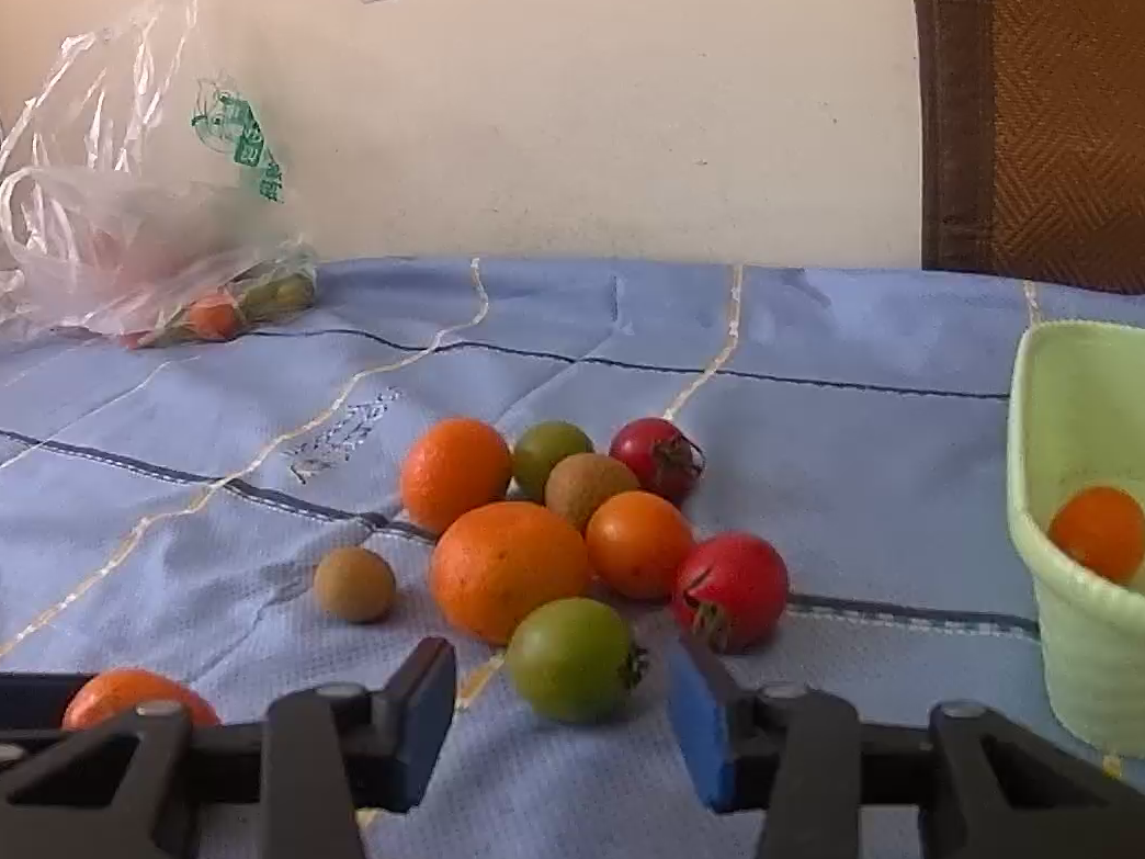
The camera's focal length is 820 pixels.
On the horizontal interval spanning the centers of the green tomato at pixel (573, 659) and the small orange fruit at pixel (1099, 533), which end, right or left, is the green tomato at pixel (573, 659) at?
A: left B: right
A
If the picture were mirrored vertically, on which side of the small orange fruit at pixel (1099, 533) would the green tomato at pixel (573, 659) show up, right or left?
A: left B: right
A
